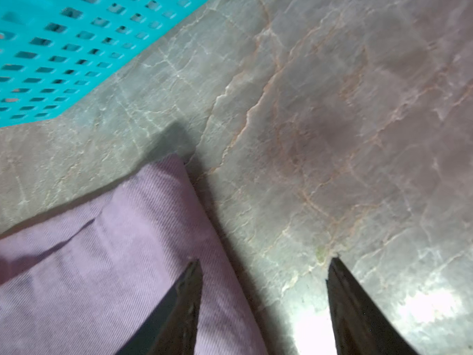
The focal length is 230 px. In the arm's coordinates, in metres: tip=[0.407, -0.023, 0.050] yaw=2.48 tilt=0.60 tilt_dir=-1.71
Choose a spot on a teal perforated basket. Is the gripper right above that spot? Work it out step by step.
Teal perforated basket: at (25, 30)
Going straight down, the gripper lands at: (284, 243)
Gap right in the picture ~ -0.087 m
Gap up in the picture ~ 0.091 m
Picture right, in the arm's axes = (cos(yaw), sin(yaw)) = (cos(2.48), sin(2.48)) = (-0.789, 0.614)
Picture up, in the arm's axes = (-sin(yaw), cos(yaw)) = (-0.614, -0.789)
Move = gap right * picture right + gap up * picture up = -0.087 * (-0.789, 0.614) + 0.091 * (-0.614, -0.789) = (0.013, -0.125) m
Goal = tip + move = (0.407, -0.023) + (0.013, -0.125) = (0.420, -0.148) m
Distance to move = sqrt(0.013**2 + (-0.125)**2) = 0.126 m
Lined up (within 0.02 m)? 0.126 >= 0.02, so no
